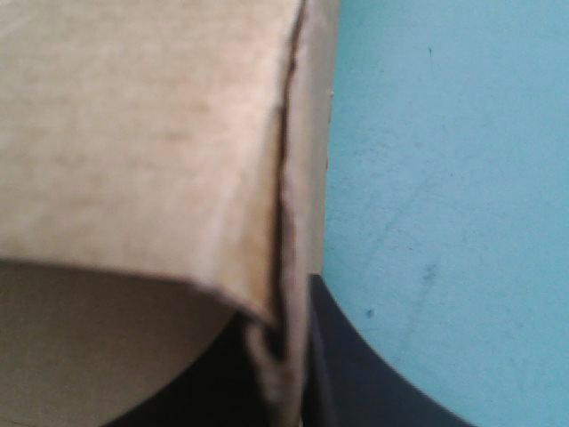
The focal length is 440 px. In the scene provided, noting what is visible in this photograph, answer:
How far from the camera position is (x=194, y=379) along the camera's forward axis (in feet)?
0.235

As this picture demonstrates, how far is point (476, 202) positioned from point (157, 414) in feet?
0.555

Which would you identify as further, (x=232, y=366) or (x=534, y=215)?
(x=534, y=215)

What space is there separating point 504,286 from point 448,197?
0.044 meters

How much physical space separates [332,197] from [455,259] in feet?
0.194

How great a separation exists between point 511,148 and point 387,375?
6.07 inches

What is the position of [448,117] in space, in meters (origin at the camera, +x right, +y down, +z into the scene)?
(0.074, -0.034, 0.199)

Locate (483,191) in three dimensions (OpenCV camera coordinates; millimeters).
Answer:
(87, 0, 194)

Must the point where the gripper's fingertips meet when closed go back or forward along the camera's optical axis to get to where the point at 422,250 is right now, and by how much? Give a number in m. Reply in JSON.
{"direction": "forward", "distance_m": 0.070}

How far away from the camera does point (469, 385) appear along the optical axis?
182mm

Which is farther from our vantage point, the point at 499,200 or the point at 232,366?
the point at 499,200

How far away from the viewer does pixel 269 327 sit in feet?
0.303

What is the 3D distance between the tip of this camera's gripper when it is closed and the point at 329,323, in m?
0.031

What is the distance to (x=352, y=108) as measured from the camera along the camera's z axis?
8.01 inches

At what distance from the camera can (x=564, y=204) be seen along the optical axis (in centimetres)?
19.0

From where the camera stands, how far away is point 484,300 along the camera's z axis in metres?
0.188

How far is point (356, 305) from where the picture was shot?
0.630ft

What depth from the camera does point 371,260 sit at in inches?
7.63

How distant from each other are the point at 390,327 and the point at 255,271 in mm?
107

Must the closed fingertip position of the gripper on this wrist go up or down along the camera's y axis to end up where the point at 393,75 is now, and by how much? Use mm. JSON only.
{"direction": "up", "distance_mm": 86}

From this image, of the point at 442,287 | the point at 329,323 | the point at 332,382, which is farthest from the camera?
the point at 442,287

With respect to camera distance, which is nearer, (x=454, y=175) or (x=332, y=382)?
(x=332, y=382)

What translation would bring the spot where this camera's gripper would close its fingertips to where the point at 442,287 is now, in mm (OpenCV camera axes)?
(67, 9, 67)

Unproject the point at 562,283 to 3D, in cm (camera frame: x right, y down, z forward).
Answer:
(11.7, 3.8, 18.6)

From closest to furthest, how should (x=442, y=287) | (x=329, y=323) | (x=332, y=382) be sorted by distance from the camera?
(x=332, y=382)
(x=329, y=323)
(x=442, y=287)

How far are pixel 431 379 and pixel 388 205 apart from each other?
74mm

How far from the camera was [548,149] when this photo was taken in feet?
0.634
